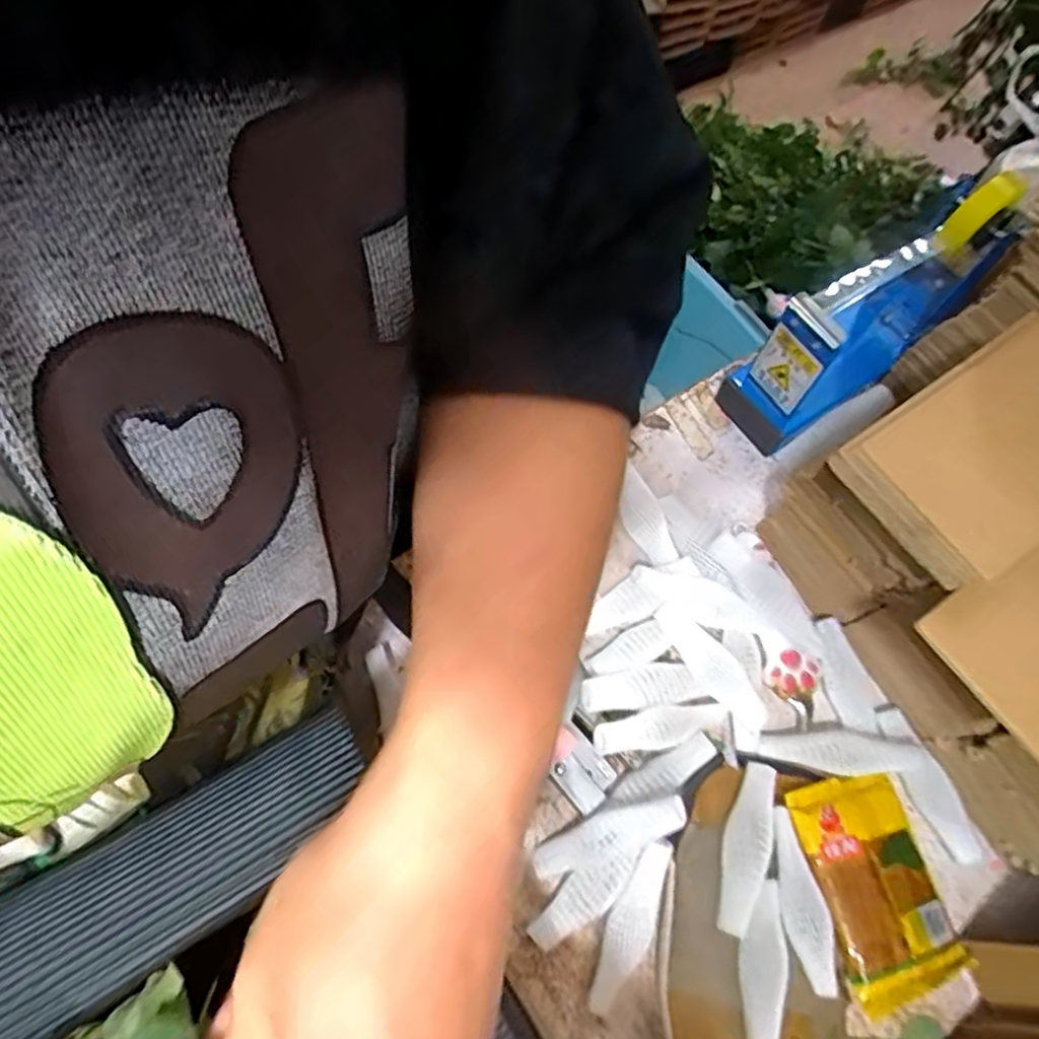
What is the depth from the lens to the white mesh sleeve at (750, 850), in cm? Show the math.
Opposite edges: (760, 763), (732, 936)
True size across the view ≈ 9.9 cm
Apparent size = √((760 - 732)² + (936 - 763)²) = 175 px
Focal length ≈ 700 px
Depth = focal length × true size / apparent size = 700 × 9.9 / 175 = 39.6 cm
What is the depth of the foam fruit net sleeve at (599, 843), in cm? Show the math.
Opposite edges: (530, 862), (684, 805)
True size across the view ≈ 9.2 cm
Apparent size = √((684 - 530)² + (862 - 805)²) = 164 px
Depth = focal length × true size / apparent size = 700 × 9.2 / 164 = 39.3 cm
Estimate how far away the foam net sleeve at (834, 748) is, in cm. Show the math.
Opposite edges: (739, 747), (917, 768)
True size across the view ≈ 10.7 cm
Apparent size = √((917 - 739)² + (768 - 747)²) = 179 px
Depth = focal length × true size / apparent size = 700 × 10.7 / 179 = 41.8 cm
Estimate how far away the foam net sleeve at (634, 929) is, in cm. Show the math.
Opposite edges: (650, 843), (606, 1016)
True size across the view ≈ 9.8 cm
Apparent size = √((650 - 606)² + (1016 - 843)²) = 179 px
Depth = focal length × true size / apparent size = 700 × 9.8 / 179 = 38.3 cm
